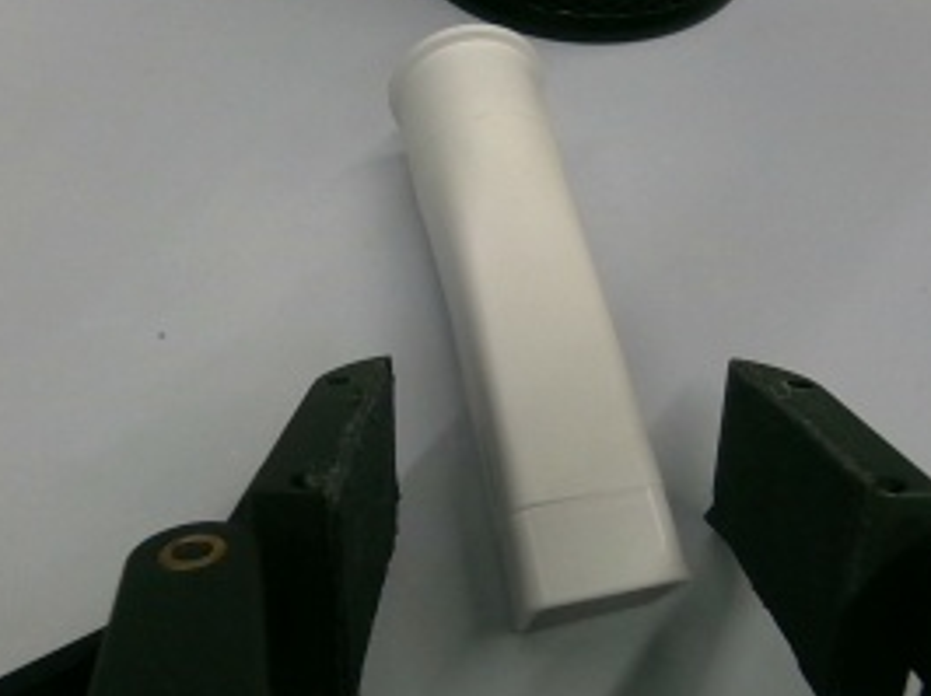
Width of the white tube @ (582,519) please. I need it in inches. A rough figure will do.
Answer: around 1in
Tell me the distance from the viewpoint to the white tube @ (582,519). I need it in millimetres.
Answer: around 94mm
